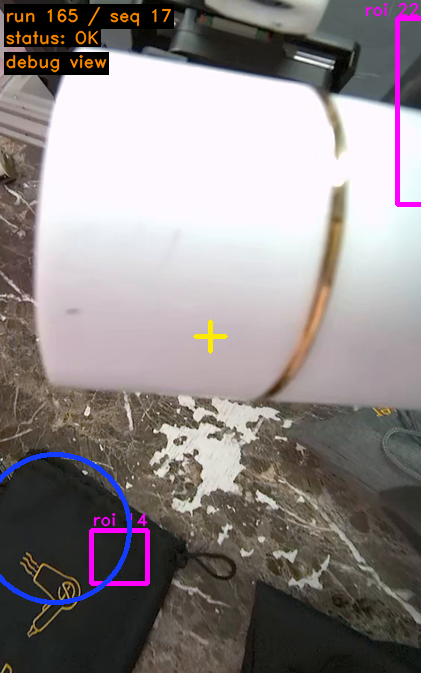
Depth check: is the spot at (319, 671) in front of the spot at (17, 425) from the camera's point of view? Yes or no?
yes
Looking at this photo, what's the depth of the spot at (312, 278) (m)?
0.056 m
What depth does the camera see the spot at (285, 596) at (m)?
0.317 m
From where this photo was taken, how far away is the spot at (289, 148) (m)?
0.056 m
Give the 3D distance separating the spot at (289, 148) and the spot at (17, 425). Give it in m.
0.482 m
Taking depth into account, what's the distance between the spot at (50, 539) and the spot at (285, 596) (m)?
0.234 m
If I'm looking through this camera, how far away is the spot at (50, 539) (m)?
0.408 m
